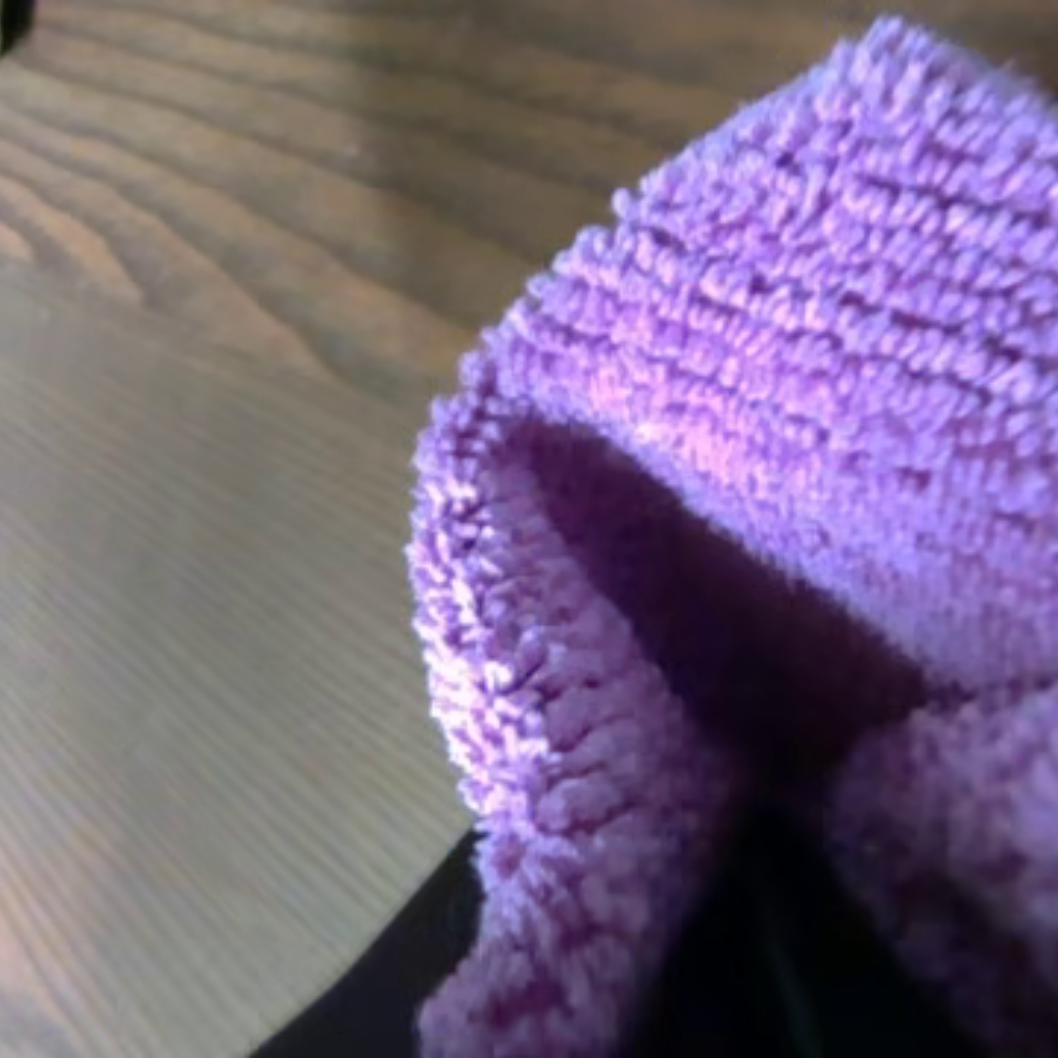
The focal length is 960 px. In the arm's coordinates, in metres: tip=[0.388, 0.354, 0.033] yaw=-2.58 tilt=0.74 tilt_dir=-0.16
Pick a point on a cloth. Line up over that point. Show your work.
Cloth: pixel (997, 512)
Spot straight below the gripper: (801, 793)
Offset right in the picture: about 0.036 m
Offset up in the picture: about 0.035 m
Picture right, in the arm's axes = (cos(yaw), sin(yaw)) = (cos(-2.58), sin(-2.58)) = (-0.846, -0.533)
Picture up, in the arm's axes = (-sin(yaw), cos(yaw)) = (0.533, -0.846)
Move = offset right * picture right + offset up * picture up = 0.036 * (-0.846, -0.533) + 0.035 * (0.533, -0.846) = (-0.012, -0.049) m
Goal = tip + move = (0.388, 0.354) + (-0.012, -0.049) = (0.376, 0.305) m
Length of the move = sqrt((-0.012)^2 + (-0.049)^2) = 0.050 m
Lined up to begin with (within 0.02 m)? 0.050 >= 0.02, so no
